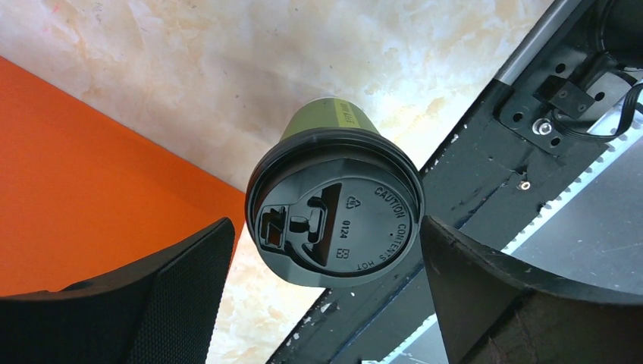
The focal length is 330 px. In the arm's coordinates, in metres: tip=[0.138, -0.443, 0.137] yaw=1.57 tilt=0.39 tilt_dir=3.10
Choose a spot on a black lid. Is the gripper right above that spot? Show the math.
Black lid: at (336, 197)
Spot straight below the gripper: (326, 224)
Error right in the image ≈ 0.004 m
Error up in the image ≈ 0.021 m
Image right, in the arm's axes = (cos(yaw), sin(yaw)) = (cos(1.57), sin(1.57)) = (0.001, 1.000)
Image up, in the arm's axes = (-sin(yaw), cos(yaw)) = (-1.000, 0.001)
Move = error right × image right + error up × image up = 0.004 × (0.001, 1.000) + 0.021 × (-1.000, 0.001) = (-0.021, 0.004) m
Target = tip + move = (0.138, -0.443) + (-0.021, 0.004) = (0.117, -0.439) m
Distance to move = √((-0.021)² + 0.004²) = 0.021 m
Lined up (within 0.02 m)? 0.021 ≥ 0.02, so no
